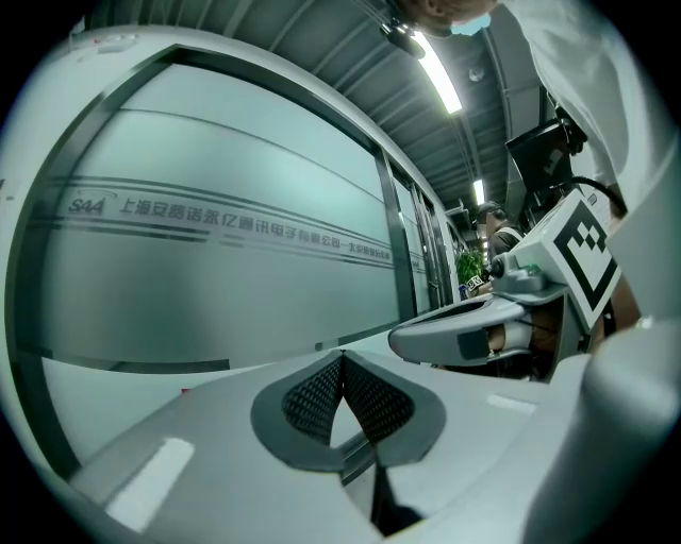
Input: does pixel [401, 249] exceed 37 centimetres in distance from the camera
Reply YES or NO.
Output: YES
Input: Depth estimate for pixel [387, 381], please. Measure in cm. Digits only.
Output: 6.3
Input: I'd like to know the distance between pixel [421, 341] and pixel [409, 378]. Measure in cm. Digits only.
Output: 4.5
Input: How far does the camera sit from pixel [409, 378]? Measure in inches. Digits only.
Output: 2.5
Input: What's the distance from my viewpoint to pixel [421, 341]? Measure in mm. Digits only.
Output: 102
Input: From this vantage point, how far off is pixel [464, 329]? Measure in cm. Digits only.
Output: 8.0
